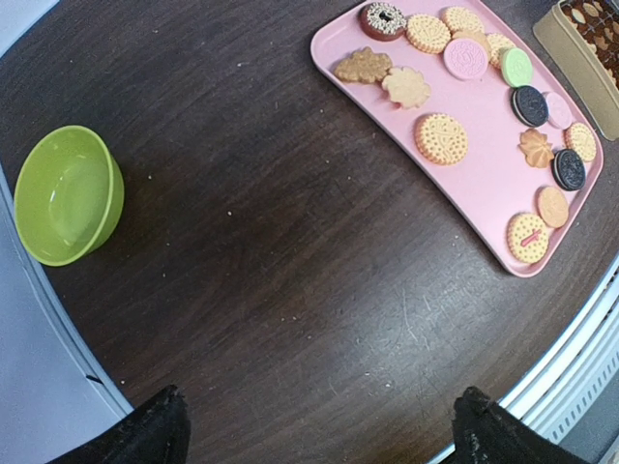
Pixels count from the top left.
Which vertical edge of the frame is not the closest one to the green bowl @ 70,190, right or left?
right
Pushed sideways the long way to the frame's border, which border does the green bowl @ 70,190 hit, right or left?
right
